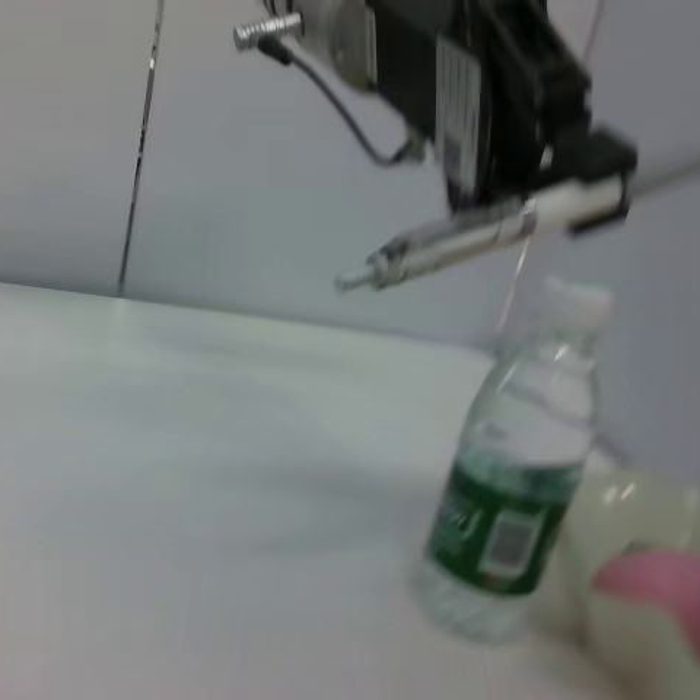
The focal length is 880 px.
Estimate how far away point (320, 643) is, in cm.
41.4
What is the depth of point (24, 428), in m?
0.555
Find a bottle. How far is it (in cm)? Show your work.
Location: (528, 436)
Edge pixels: (461, 635), (578, 287)
Apparent size = √((578 - 461)² + (635 - 287)²) = 367 px
Actual size ≈ 18.1 cm
Distance from the camera = focal length · actual size / apparent size = 880 · 18.1 / 367 = 43.4 cm
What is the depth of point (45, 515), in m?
0.465
